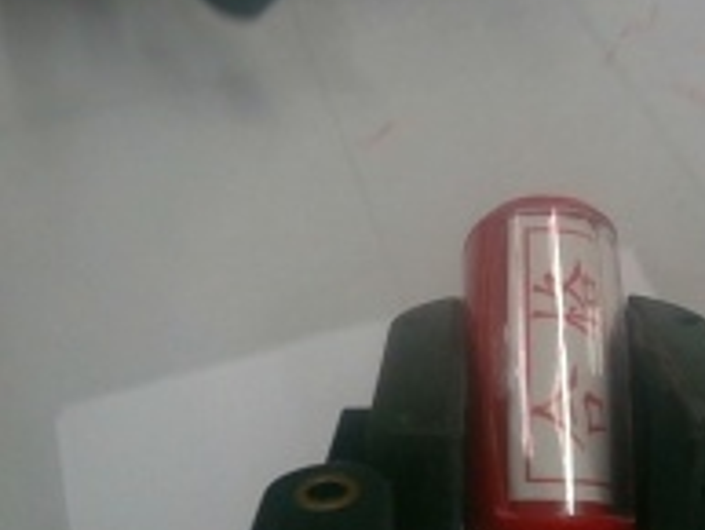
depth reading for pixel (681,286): 19.9 cm
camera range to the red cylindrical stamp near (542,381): 8.8 cm
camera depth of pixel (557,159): 23.0 cm
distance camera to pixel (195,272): 21.9 cm
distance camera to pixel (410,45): 26.6 cm
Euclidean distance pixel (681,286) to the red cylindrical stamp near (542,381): 12.9 cm
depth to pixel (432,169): 23.3 cm
